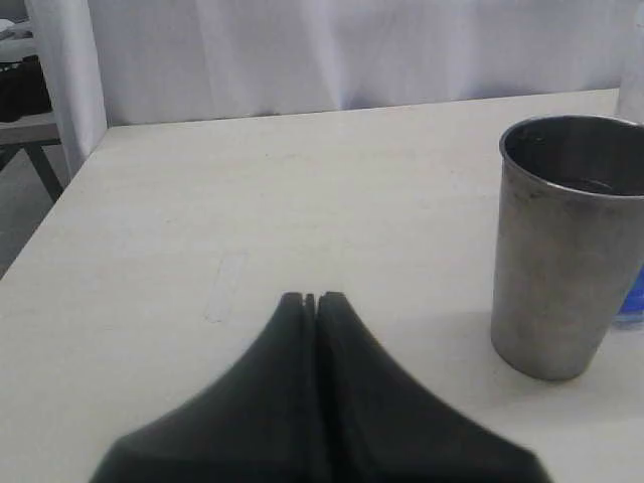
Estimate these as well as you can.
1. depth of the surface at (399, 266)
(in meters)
Maybe 0.402 meters.
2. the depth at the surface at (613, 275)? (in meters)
I'd say 0.250 meters.
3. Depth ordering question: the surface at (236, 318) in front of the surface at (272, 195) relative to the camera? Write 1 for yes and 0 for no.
1
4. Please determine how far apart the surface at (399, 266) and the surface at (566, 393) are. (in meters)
It's about 0.147 meters.
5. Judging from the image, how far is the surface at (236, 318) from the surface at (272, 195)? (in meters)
About 0.169 meters, straight-line.
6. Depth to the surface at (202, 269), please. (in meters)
0.417 meters from the camera.
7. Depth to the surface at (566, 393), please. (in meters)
The surface at (566, 393) sits about 0.298 meters away.
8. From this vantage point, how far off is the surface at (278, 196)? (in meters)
It's roughly 0.502 meters from the lens.
